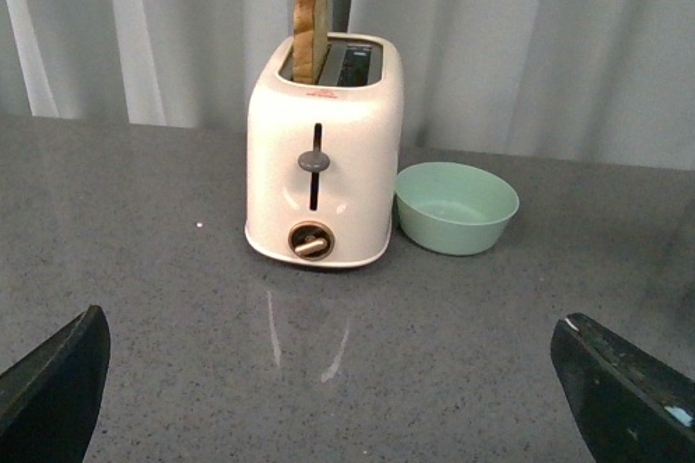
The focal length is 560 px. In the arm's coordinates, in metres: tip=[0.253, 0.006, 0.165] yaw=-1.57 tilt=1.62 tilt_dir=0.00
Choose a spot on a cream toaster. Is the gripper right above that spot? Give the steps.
Cream toaster: at (322, 155)
Spot straight below the gripper: below the picture
Gap right in the picture ≈ 0.030 m
Gap up in the picture ≈ 0.316 m
Picture right, in the arm's axes = (cos(yaw), sin(yaw)) = (cos(-1.57), sin(-1.57)) = (0.001, -1.000)
Picture up, in the arm's axes = (-sin(yaw), cos(yaw)) = (1.000, 0.001)
Move = gap right * picture right + gap up * picture up = 0.030 * (0.001, -1.000) + 0.316 * (1.000, 0.001) = (0.316, -0.030) m
Goal = tip + move = (0.253, 0.006) + (0.316, -0.030) = (0.569, -0.024) m
Length of the move = sqrt(0.316^2 + (-0.030)^2) = 0.317 m
Lined up (within 0.02 m)? 0.317 >= 0.02, so no
